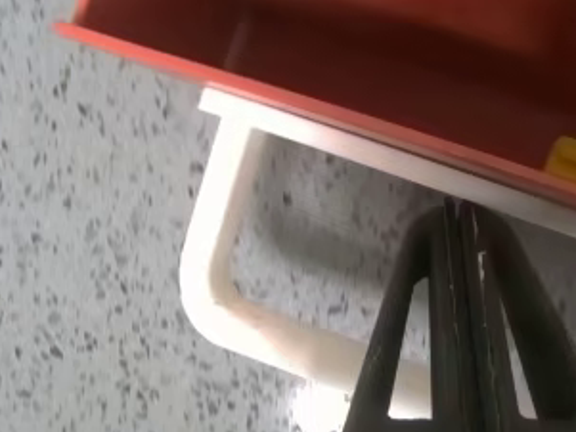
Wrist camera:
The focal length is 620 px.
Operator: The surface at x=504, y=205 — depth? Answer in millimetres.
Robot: Somewhere near 114 millimetres.
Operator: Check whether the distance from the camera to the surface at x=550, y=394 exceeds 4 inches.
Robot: Nope
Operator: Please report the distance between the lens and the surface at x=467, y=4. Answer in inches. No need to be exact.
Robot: That's 6 inches.
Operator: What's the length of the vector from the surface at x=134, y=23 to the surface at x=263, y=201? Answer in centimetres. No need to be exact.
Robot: About 6 centimetres apart.
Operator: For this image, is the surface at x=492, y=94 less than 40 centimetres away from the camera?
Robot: Yep
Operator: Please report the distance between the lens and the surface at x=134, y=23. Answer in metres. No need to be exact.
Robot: Estimated at 0.14 metres.
